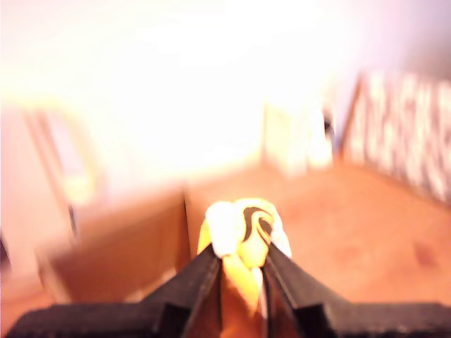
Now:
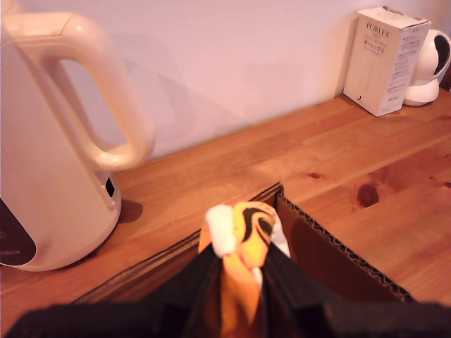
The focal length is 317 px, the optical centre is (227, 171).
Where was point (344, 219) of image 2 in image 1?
hidden
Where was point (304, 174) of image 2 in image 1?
hidden
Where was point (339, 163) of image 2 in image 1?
hidden
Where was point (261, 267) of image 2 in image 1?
moved
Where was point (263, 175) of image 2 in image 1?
hidden
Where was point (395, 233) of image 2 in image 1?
hidden
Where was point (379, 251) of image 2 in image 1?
hidden
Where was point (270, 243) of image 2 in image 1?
on the gripper
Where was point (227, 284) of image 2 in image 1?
moved
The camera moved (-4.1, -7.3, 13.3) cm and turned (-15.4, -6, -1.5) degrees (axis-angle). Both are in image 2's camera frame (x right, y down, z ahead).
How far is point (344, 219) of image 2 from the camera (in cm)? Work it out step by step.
Same point in image 1: hidden, so can't triangulate
Estimated depth: about 39.5 cm
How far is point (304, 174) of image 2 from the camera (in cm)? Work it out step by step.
Same point in image 1: hidden, so can't triangulate
Estimated depth: about 45.6 cm
